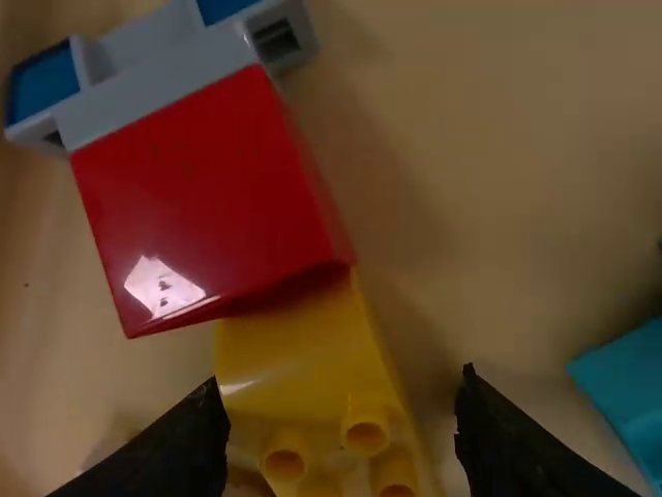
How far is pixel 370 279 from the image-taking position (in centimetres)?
9.1

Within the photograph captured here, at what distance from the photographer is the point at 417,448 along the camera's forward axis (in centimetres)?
8.1

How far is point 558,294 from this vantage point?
0.093 metres

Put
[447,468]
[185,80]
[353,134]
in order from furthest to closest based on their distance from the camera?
[447,468], [353,134], [185,80]

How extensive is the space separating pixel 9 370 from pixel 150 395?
1.26 inches

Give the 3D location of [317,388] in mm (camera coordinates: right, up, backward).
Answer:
(-4, -25, -75)

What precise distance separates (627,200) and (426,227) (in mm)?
44

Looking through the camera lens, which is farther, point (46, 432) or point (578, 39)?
point (46, 432)

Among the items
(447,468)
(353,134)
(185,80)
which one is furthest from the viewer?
(447,468)

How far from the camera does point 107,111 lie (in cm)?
6.1

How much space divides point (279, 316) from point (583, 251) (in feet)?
0.225

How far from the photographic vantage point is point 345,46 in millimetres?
76

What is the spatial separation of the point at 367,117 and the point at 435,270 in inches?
1.43

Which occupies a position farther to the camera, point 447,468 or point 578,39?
point 447,468

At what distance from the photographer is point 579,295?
9.3 centimetres

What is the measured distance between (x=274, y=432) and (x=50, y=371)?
0.189 feet

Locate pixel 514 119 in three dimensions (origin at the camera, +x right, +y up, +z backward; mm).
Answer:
(35, 27, -81)

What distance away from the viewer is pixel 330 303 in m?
0.077

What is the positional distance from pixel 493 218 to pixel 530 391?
47 millimetres

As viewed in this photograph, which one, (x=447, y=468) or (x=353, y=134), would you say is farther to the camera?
(x=447, y=468)

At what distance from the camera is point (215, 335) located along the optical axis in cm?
7.8

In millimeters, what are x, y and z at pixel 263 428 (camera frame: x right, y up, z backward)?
(-15, -33, -77)

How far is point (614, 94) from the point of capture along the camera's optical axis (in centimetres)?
8.0
